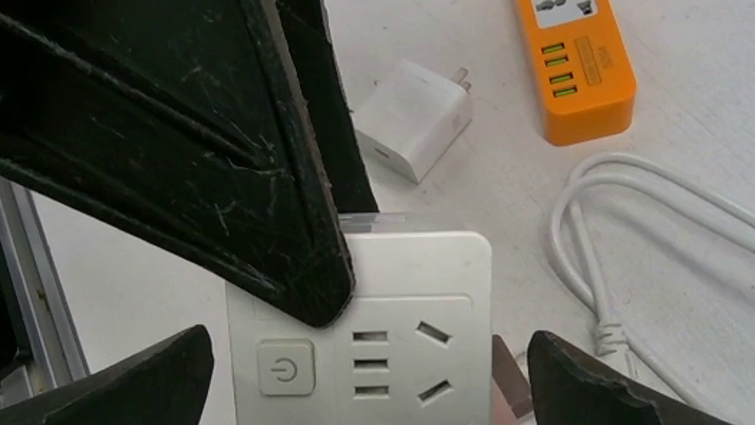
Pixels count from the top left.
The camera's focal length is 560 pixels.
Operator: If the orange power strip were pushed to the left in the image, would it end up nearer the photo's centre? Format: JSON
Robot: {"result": "yes"}
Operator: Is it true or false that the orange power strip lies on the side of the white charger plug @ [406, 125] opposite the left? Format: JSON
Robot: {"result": "true"}
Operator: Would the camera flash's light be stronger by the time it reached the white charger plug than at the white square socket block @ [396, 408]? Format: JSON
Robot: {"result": "no"}
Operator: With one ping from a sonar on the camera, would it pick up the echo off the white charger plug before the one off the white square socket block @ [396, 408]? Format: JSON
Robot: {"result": "no"}
